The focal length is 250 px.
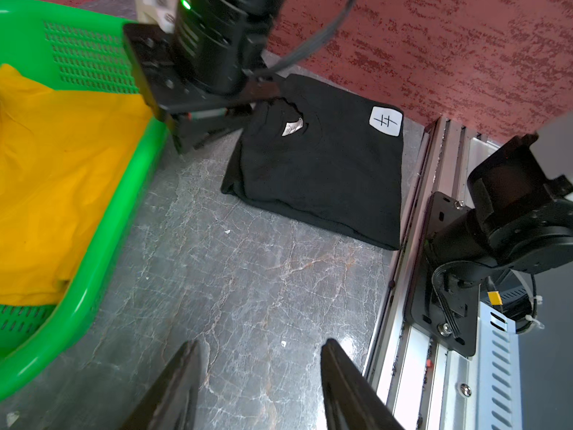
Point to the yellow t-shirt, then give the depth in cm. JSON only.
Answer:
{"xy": [6, 206], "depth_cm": 21.8}

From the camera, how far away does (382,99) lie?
1.810 feet

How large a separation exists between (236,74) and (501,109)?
532 millimetres

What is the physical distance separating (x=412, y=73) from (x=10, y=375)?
0.637m

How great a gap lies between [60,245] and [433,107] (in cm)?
63.6

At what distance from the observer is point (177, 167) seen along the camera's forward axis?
317mm

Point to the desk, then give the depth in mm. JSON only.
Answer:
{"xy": [234, 268], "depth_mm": 266}

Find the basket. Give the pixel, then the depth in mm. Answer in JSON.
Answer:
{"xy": [135, 184], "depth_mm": 183}

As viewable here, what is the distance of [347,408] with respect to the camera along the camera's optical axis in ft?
0.232

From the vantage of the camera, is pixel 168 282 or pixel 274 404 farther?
pixel 168 282

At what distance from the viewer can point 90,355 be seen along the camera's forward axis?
0.196 m

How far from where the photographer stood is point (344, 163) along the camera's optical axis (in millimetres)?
373

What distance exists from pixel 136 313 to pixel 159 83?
0.191 metres

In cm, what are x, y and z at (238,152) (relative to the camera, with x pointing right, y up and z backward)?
(-6.8, 8.2, -33.7)

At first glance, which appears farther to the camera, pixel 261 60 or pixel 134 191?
pixel 134 191

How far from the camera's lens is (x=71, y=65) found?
29.6 centimetres

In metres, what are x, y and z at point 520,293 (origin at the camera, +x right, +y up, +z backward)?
(0.285, -0.090, -0.338)

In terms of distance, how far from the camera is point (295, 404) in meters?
0.220

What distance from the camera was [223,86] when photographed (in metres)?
0.158

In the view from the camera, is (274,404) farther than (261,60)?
Yes
